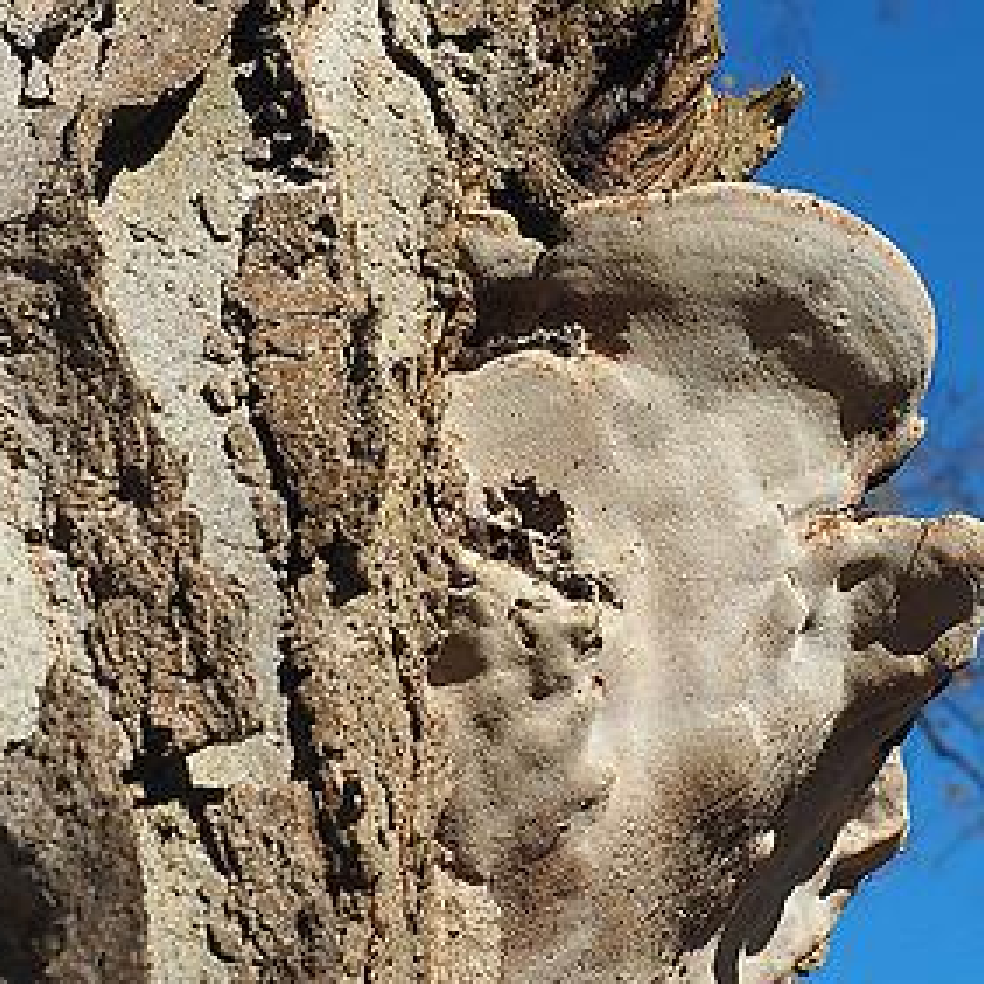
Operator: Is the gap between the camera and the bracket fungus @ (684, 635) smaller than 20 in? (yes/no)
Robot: no
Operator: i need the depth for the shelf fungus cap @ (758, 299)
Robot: Roughly 72.0 cm.
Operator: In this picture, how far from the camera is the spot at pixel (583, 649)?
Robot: The camera is 69.3 cm from the spot at pixel (583, 649).
